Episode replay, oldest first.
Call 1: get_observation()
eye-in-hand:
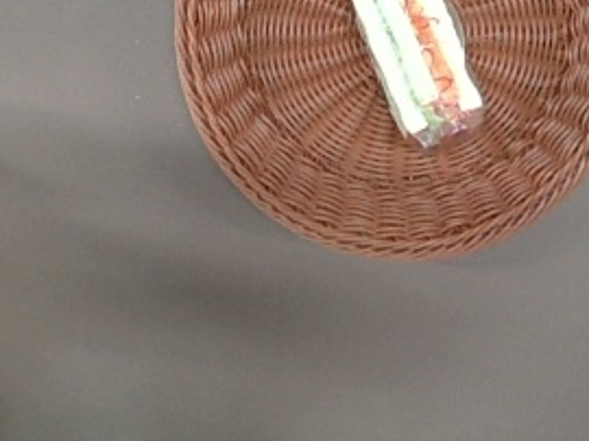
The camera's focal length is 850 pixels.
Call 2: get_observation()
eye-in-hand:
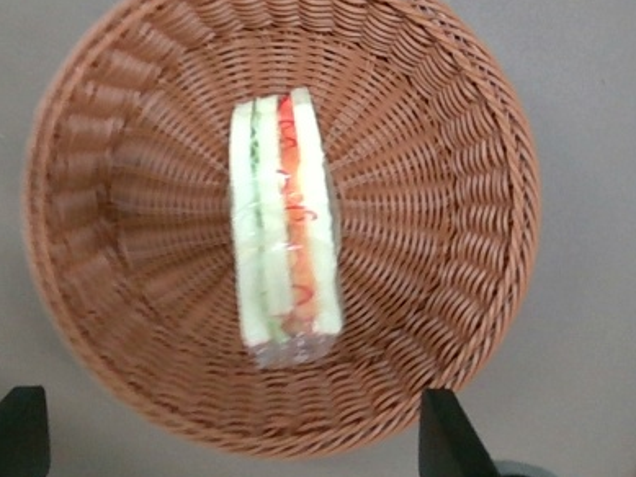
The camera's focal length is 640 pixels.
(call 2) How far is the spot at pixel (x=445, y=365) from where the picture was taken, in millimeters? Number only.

381

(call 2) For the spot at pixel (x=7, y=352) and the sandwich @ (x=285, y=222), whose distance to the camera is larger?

spot at pixel (x=7, y=352)

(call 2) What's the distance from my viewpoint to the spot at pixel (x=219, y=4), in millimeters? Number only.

351

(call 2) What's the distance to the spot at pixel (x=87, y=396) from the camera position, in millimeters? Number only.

437

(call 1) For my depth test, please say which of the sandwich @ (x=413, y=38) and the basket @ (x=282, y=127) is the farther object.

basket

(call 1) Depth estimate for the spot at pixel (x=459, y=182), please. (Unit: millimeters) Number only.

590

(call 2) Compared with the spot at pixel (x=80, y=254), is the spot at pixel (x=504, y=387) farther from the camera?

yes

